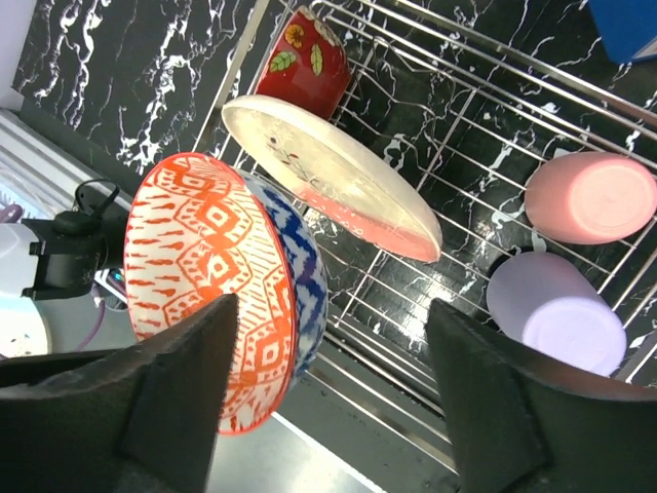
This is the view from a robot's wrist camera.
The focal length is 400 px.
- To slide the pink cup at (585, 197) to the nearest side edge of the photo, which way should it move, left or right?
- right
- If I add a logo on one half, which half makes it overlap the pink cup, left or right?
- right
